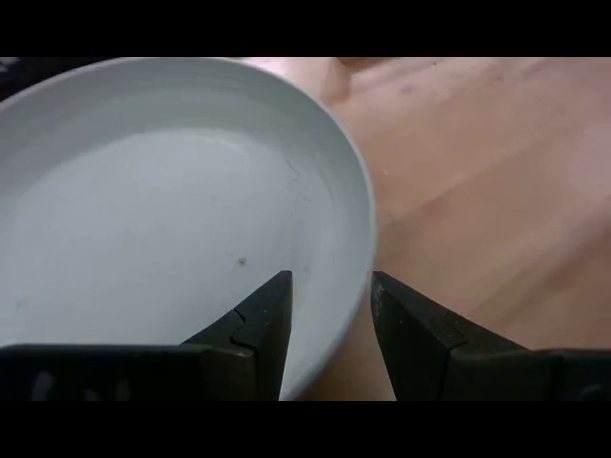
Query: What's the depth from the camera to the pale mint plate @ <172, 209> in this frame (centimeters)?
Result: 15.8 cm
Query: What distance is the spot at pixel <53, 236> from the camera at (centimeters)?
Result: 14.8 cm
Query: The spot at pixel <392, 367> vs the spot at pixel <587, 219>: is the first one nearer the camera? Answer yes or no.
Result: Yes
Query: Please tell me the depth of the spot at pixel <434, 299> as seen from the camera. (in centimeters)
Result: 14.5 cm
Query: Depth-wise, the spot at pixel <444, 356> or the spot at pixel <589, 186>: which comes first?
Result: The spot at pixel <444, 356>
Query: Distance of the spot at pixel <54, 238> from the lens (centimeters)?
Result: 14.8 cm
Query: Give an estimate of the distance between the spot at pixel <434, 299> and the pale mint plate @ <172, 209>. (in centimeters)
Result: 13.7 cm
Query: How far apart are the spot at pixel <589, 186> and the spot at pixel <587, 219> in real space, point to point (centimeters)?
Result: 2.6 cm
